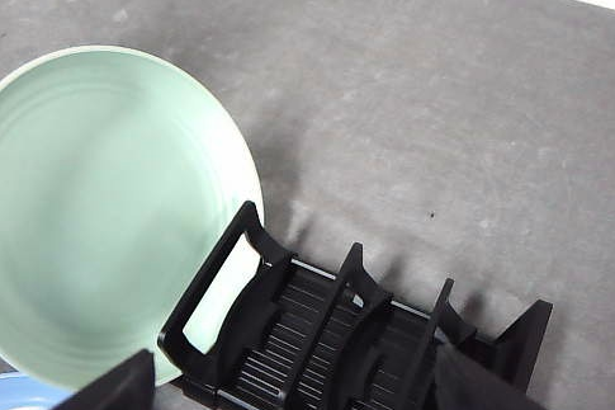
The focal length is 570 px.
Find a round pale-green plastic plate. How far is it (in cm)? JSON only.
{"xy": [100, 173], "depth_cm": 35.1}
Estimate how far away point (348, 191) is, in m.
0.46
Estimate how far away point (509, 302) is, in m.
0.40
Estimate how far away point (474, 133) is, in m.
0.48
